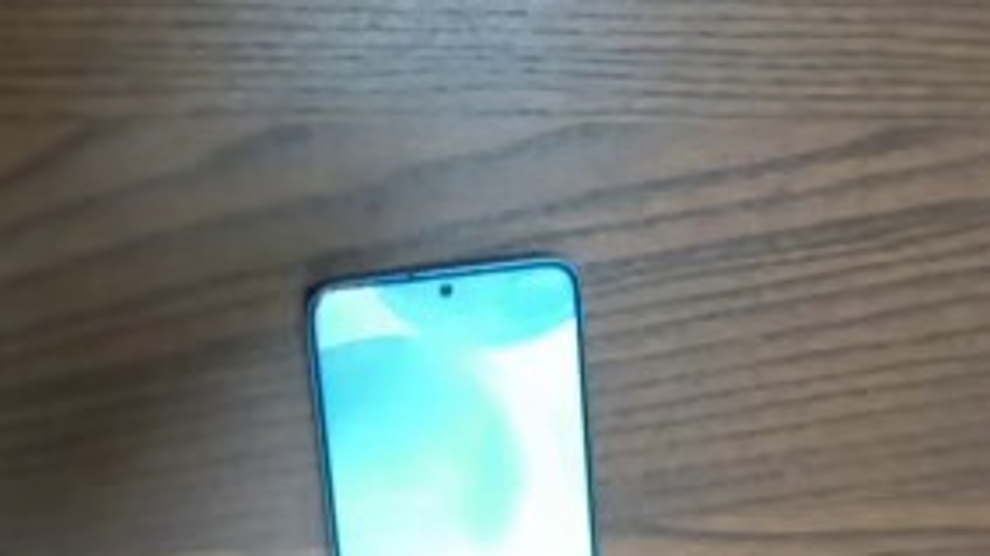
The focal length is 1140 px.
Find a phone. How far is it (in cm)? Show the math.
Position in the image: (449, 372)
Edge pixels: (333, 547), (591, 522)
Size in pixels = sqrt((591 - 333)^2 + (547 - 522)^2) = 259 px
Real size ≈ 7.3 cm
Depth = focal length * real size / size in pixels = 1140 * 7.3 / 259 = 32.1 cm
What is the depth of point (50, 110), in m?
0.29
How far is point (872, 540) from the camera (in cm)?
36.2
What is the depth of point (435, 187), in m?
0.31
